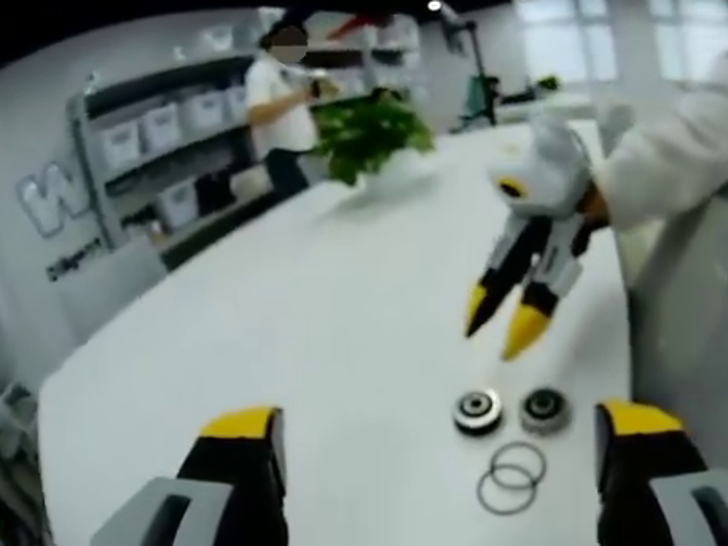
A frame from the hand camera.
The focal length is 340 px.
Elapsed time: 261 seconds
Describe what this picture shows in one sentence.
A gripper's camera looks over a white table holding two round metal parts and two thin rings, with another gripper reaching in from the right and a person standing near shelves in the background.
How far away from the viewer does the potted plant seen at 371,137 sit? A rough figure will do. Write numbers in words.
eighty-four centimetres
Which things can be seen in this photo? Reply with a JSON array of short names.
["white table", "gripper jaws", "handheld gripper", "round metal parts", "thin dark rings", "green plant", "person", "shelves", "white bins", "windows"]
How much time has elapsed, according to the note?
261 seconds
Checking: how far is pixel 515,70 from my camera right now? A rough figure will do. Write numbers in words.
three hundred eighty centimetres
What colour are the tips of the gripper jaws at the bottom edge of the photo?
Yellow and black
